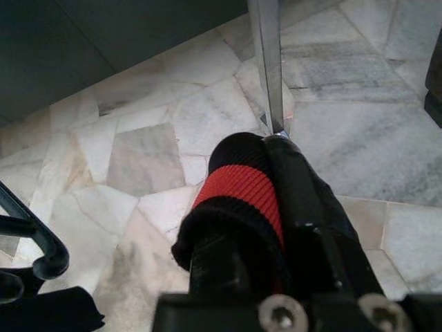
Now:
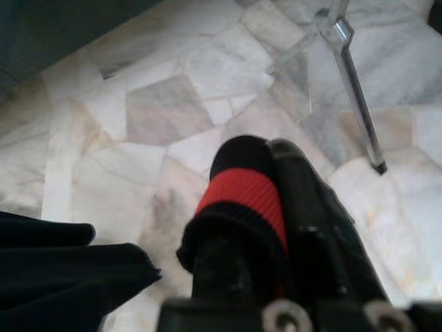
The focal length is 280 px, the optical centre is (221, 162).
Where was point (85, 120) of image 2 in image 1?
[74, 154]
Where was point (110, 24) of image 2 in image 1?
[96, 76]
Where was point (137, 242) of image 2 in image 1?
[92, 292]
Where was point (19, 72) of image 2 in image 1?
[12, 113]
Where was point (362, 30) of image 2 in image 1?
[354, 105]
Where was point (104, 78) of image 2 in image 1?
[100, 115]
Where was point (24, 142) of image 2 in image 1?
[21, 167]
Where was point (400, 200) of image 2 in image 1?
hidden
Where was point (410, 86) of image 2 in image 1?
[392, 177]
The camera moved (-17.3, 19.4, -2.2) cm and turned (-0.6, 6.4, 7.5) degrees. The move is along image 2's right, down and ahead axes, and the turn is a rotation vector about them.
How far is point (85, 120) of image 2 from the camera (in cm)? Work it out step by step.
In image 1: (74, 154)
Lens distortion: small
Corrected for the turn = (74, 154) rotated by (0.6, -6.4, -7.5) degrees = (32, 173)
Parallax in x = 32 - 85 = -53 px
Pixels from centre = 32 - 221 = -189 px
Depth = (focal length × move right - pixels from centre × move ahead) / parallax = (280 × (-17.3) - (-189) × (-2.2)) / (-53) = (-4844 - 415.8) / (-53) = -5259.8 / (-53) = 99.2 cm
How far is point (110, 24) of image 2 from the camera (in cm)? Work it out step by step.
In image 1: (96, 76)
Lens distortion: small
Corrected for the turn = (96, 76) rotated by (0.6, -6.4, -7.5) degrees = (45, 88)
Parallax in x = 45 - 110 = -65 px
Pixels from centre = 45 - 221 = -176 px
Depth = (focal length × move right - pixels from centre × move ahead) / parallax = (280 × (-17.3) - (-176) × (-2.2)) / (-65) = (-4844 - 387.2) / (-65) = -5231.2 / (-65) = 80.5 cm
